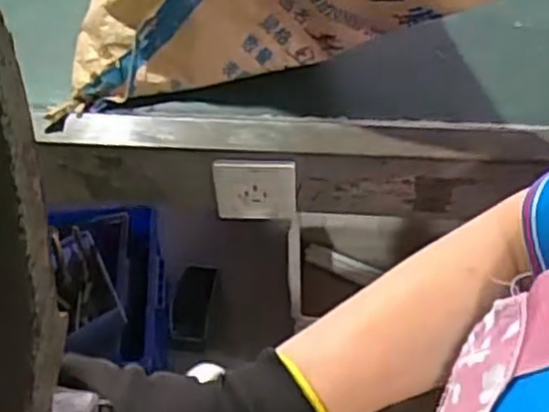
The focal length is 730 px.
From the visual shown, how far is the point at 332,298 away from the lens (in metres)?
1.726

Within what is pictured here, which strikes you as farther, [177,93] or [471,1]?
[177,93]

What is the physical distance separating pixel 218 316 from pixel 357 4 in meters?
1.138

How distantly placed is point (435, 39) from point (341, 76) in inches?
4.74

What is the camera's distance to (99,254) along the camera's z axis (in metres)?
1.375

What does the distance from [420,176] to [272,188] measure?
0.524 feet

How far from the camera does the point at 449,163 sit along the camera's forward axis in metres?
0.761

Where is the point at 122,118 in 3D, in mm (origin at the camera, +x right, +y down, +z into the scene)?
(-167, -96, 800)

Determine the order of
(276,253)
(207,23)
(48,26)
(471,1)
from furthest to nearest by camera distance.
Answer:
(276,253) > (48,26) > (207,23) > (471,1)

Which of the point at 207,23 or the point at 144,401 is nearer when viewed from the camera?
the point at 144,401

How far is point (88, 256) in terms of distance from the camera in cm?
136.9

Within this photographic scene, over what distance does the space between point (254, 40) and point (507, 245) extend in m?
0.505

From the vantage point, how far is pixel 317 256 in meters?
1.815

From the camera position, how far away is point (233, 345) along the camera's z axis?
5.846 feet

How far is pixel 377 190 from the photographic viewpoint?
80.8 centimetres

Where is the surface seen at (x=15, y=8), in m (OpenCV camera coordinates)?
(-0.469, -0.358, 1.307)

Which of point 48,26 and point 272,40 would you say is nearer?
point 272,40

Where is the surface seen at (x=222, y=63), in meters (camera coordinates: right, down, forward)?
(-0.060, -0.165, 0.838)

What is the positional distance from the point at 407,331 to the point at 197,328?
1419mm

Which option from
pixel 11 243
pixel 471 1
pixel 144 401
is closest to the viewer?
pixel 11 243

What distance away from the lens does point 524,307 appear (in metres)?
0.255

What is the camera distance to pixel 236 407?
0.384 meters

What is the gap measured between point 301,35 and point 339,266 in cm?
104.2
